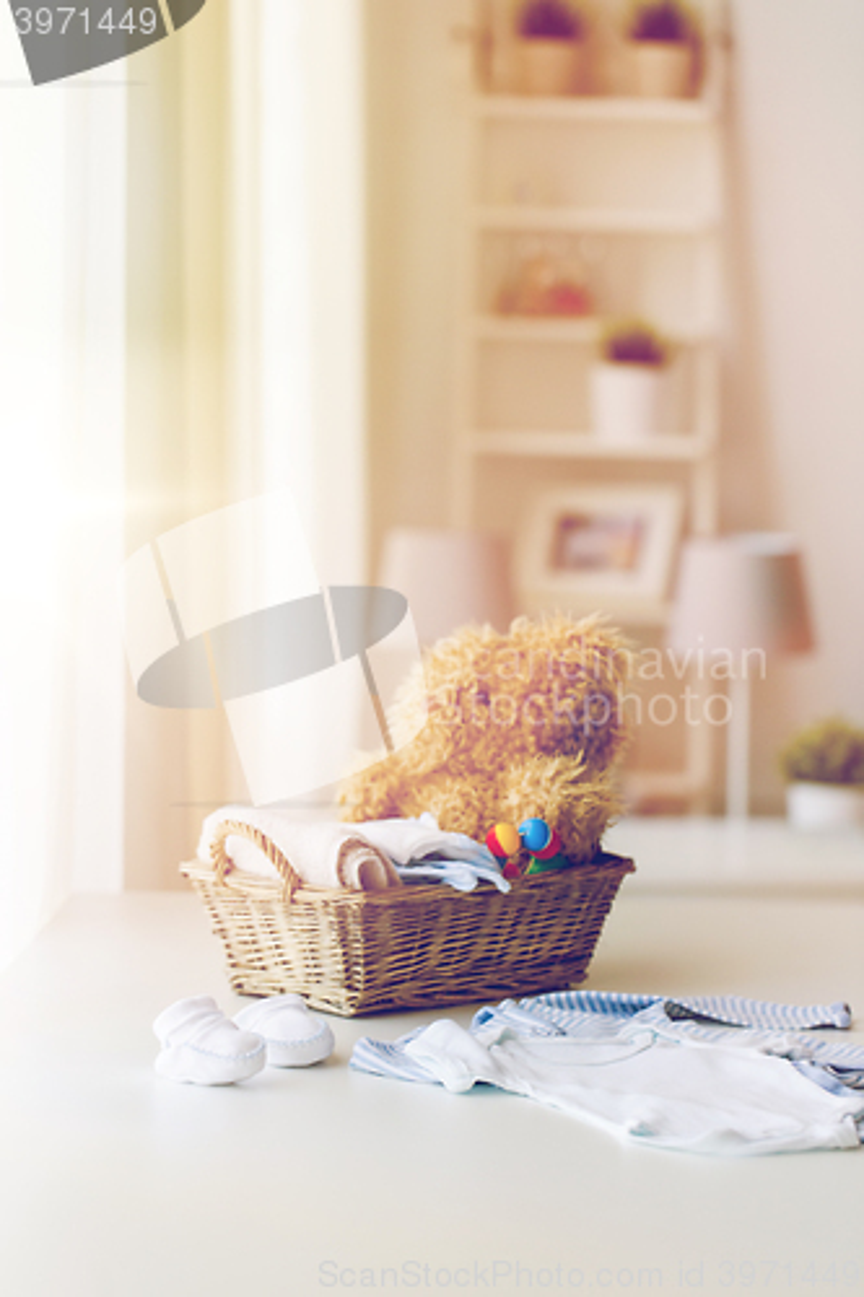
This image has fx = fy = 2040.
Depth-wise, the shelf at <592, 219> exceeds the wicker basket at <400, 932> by 0.88 meters.
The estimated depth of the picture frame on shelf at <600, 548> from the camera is 2.93 meters.
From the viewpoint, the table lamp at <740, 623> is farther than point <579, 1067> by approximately 1.01 meters.
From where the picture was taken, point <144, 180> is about 2.85 meters away.
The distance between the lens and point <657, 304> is 2.94 meters.
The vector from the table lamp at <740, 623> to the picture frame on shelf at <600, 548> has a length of 0.23 meters.
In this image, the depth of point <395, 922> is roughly 2.04 meters.
